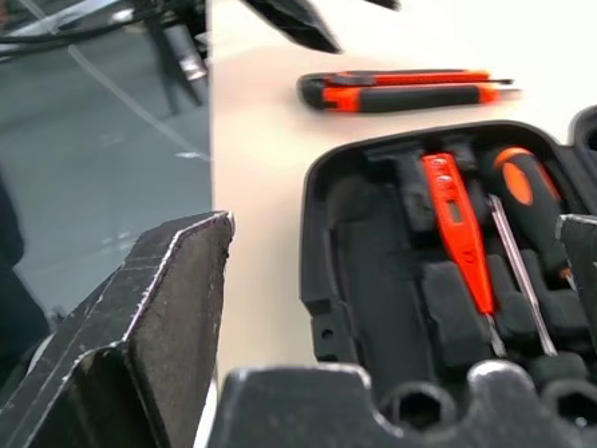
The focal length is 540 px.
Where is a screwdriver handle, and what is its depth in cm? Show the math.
Pixel: (526, 193)
Opposite edges: (512, 223), (560, 198)
Apparent span = √((560 − 512)² + (223 − 198)²) = 54 px
Real span ≈ 2.7 cm
Distance = focal length × real span / apparent span = 540 × 2.7 / 54 = 27.0 cm
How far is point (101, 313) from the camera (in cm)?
6.2
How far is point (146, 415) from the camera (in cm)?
6.3
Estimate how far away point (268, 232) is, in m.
0.297
